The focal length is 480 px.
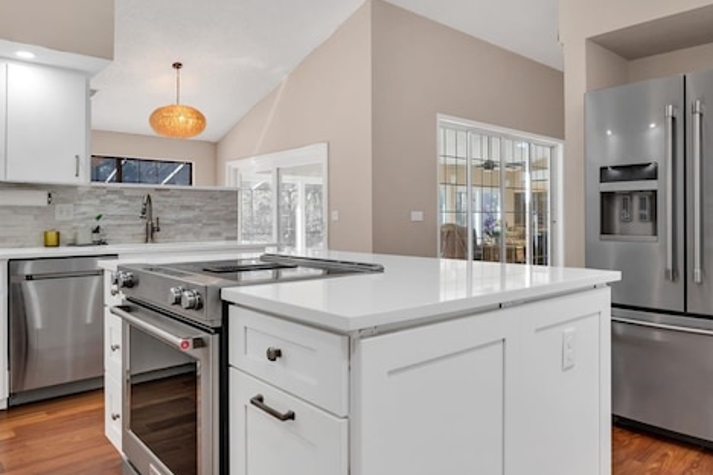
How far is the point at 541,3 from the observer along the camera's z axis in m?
5.00

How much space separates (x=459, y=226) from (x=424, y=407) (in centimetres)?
453

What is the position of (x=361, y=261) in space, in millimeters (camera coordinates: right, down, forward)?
(15, 99, 2073)

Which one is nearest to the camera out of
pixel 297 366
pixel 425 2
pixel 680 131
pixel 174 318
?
pixel 297 366

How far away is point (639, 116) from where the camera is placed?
2.75m

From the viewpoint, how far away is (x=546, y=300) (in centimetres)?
154

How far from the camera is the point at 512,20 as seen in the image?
17.4ft

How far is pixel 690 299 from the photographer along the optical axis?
260 cm

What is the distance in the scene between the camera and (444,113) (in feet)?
17.2

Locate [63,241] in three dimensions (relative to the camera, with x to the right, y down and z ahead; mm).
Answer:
(-2236, 31, 3457)

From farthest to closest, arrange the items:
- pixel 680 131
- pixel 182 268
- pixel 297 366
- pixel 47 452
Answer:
pixel 680 131 → pixel 47 452 → pixel 182 268 → pixel 297 366

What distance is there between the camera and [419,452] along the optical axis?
3.74 ft

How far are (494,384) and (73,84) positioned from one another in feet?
11.0

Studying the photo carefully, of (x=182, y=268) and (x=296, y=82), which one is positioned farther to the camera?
(x=296, y=82)

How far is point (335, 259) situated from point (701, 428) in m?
2.00

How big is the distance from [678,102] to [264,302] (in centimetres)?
249

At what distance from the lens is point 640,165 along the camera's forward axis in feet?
9.10

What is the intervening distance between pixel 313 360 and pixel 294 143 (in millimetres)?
4875

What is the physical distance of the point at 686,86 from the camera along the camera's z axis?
2585 millimetres

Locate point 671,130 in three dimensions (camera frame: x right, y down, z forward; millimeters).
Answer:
(1585, -551, 2633)

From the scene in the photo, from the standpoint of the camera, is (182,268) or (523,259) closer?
(182,268)

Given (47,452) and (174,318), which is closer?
(174,318)

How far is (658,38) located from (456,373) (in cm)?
296
